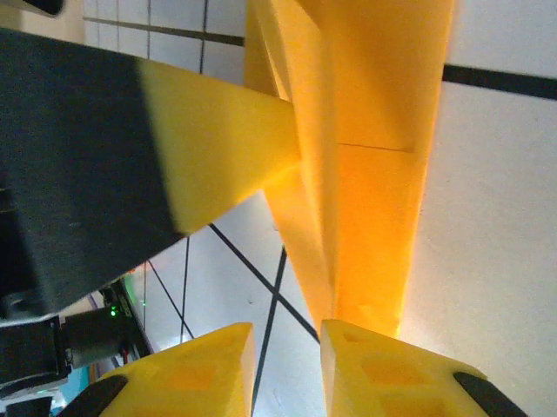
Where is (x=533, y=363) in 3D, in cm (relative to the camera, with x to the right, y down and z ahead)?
(5.6, 3.3, 7.5)

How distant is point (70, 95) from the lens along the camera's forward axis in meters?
0.060

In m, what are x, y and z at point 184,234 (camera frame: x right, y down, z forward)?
(-0.019, 0.004, 0.069)

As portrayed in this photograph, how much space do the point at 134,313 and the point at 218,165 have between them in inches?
15.82

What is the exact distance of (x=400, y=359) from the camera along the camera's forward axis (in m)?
0.069

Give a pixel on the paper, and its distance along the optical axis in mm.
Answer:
[374, 174], 102 mm

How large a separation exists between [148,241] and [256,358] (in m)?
0.130

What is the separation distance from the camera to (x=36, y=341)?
1.174 feet

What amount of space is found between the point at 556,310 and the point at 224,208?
7.2cm

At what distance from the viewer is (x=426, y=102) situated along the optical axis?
0.088m

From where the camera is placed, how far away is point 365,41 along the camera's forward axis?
0.099m

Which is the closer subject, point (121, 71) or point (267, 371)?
point (121, 71)

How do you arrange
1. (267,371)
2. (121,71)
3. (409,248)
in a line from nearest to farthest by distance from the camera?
(121,71) < (409,248) < (267,371)

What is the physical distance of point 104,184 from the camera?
64 mm

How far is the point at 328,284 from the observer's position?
121mm

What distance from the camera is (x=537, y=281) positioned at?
0.239 feet

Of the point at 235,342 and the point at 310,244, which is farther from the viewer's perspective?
the point at 310,244

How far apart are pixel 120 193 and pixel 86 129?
13 mm
